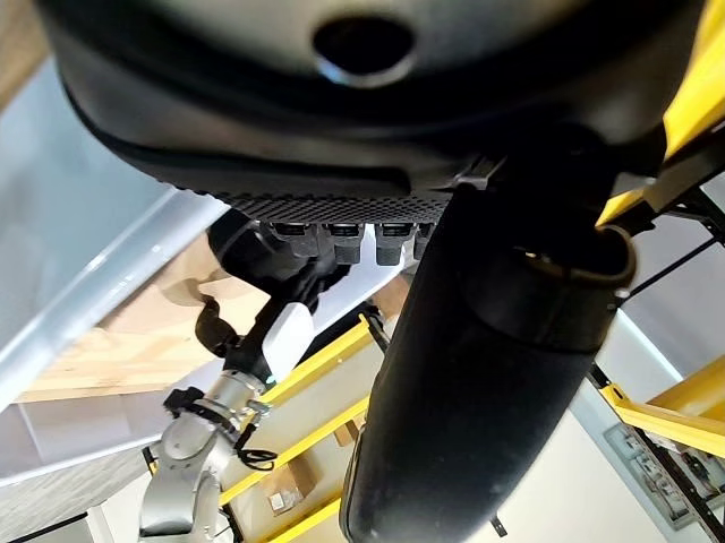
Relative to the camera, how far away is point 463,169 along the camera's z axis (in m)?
0.065

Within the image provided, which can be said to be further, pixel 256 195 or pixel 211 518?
pixel 211 518

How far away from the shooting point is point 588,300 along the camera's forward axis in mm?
58

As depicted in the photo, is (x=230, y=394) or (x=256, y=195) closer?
(x=256, y=195)

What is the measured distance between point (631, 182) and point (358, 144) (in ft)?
0.172

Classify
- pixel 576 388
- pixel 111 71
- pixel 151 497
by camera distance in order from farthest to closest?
1. pixel 151 497
2. pixel 576 388
3. pixel 111 71

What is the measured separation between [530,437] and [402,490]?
0.031 metres

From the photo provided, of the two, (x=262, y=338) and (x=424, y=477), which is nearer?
(x=424, y=477)

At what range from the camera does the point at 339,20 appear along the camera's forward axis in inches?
1.96

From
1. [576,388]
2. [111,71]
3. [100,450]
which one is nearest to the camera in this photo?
[111,71]

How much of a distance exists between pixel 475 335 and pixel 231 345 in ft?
1.359

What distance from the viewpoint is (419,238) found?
158 mm

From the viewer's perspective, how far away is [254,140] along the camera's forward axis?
0.204 ft

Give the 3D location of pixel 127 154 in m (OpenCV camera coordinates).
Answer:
(-0.049, -0.026, 0.067)

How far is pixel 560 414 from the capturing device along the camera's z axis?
0.077 meters

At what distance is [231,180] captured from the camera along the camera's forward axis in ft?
0.234

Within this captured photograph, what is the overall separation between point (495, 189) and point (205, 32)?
2.09 inches

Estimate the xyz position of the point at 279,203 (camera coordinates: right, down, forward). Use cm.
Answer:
(-2.5, -2.0, 8.5)

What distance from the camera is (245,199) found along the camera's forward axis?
3.27 inches

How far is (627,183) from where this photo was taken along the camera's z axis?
6.5 centimetres

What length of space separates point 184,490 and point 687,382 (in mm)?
849

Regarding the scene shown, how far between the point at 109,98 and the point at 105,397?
2.133 ft

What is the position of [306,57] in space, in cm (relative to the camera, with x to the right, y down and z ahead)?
(-1.1, -3.5, 5.2)
